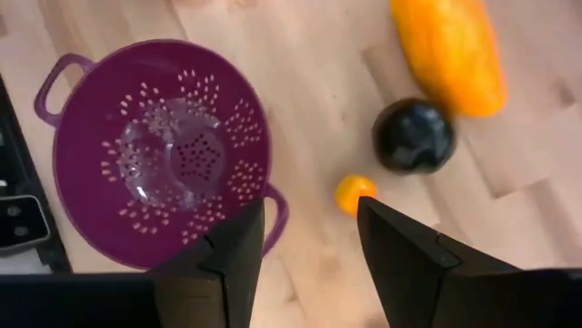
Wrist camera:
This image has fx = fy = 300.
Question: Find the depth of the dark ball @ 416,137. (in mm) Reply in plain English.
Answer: The distance from the camera to the dark ball @ 416,137 is 200 mm.

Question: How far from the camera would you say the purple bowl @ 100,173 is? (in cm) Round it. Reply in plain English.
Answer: Measured from the camera, the purple bowl @ 100,173 is 22 cm away.

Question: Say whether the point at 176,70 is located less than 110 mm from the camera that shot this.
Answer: no

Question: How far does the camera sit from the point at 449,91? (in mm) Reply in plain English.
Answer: The point at 449,91 sits 207 mm from the camera.

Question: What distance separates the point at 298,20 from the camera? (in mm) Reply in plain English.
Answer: The point at 298,20 has a depth from the camera of 255 mm.

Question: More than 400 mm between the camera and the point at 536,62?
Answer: no

